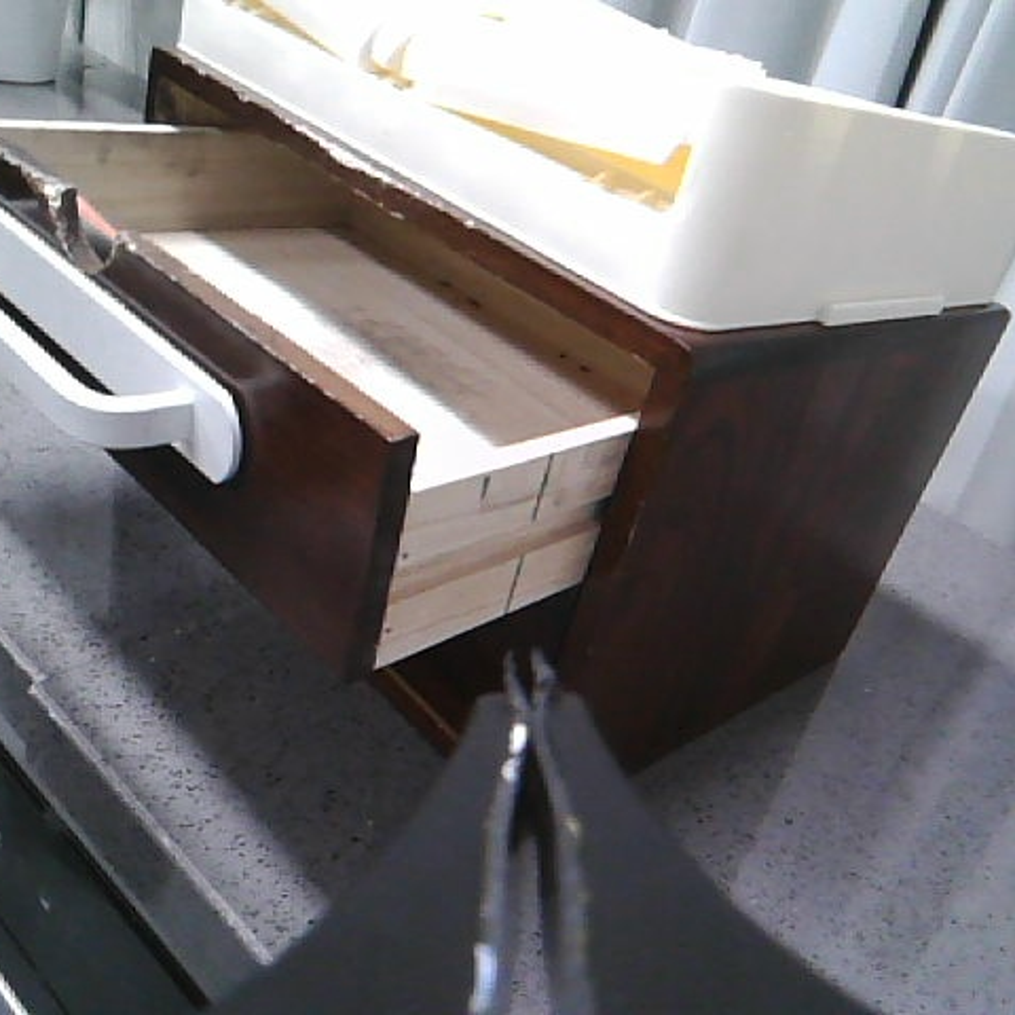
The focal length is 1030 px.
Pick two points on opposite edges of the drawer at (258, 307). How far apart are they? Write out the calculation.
Real span: about 14.8 cm
Endpoints: (132, 470), (364, 171)
Span in pixels = sqrt((364 - 132)^2 + (470 - 171)^2) = 378 px
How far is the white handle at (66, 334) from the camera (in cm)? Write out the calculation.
Real span: about 3.9 cm
Endpoints: (22, 389), (102, 291)
Span in pixels = sqrt((102 - 22)^2 + (389 - 291)^2) = 127 px
Depth = focal length * real span / span in pixels = 1030 * 3.9 / 127 = 31.6 cm
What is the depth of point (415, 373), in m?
0.447
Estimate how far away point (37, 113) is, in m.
1.106
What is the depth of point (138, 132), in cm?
47.8
